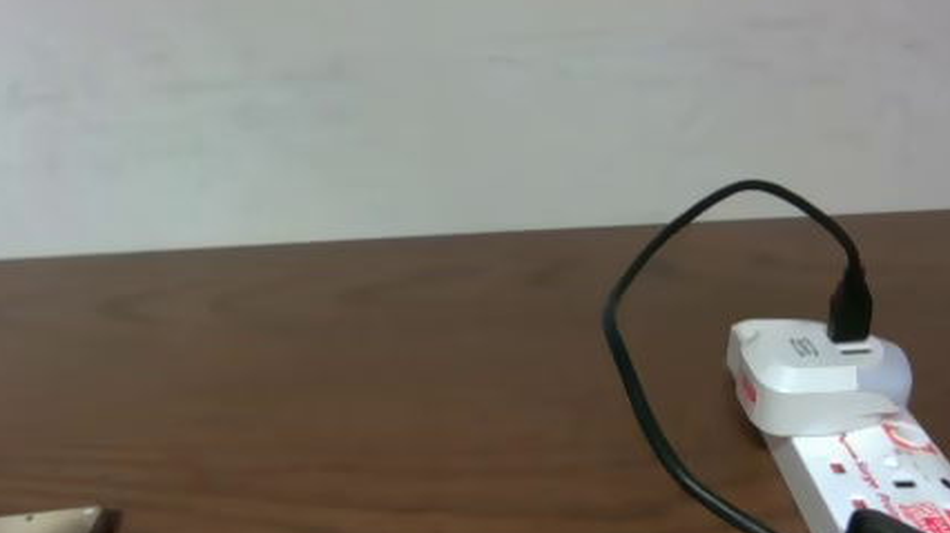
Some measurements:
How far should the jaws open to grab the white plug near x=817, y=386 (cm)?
5.1 cm
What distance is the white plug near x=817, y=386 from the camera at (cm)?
31.3 cm
